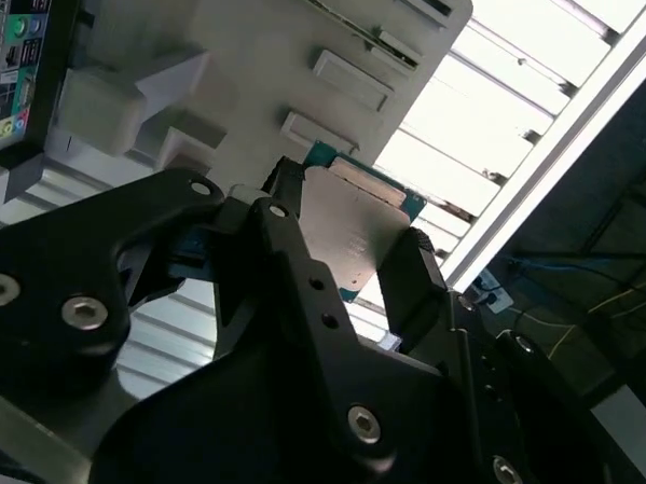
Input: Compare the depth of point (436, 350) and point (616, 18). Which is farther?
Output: Point (616, 18)
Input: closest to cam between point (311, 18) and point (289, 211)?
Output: Point (289, 211)
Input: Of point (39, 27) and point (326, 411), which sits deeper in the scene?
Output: Point (39, 27)
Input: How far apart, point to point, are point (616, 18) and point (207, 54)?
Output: Approximately 279 mm
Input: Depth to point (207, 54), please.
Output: Approximately 291 mm
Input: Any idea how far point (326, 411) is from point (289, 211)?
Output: Approximately 61 mm
